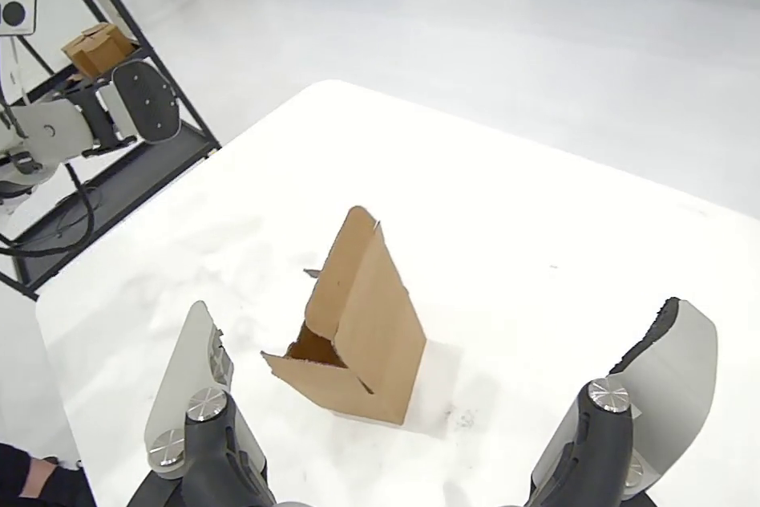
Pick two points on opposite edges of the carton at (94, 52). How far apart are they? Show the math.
True size ≈ 16.6 cm
Edge pixels: (76, 66), (122, 32)
Size in the image = sqrt((122 - 76)^2 + (66 - 32)^2) = 57 px
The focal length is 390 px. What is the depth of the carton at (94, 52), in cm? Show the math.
Distance = focal length * true size / size in the image = 390 * 16.6 / 57 = 113.6 cm
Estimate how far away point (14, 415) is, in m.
1.284
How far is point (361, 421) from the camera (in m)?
0.325
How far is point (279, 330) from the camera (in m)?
0.400
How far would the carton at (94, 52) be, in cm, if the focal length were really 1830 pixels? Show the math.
Distance = focal length * true size / size in the image = 1830 * 16.6 / 57 = 532.9 cm
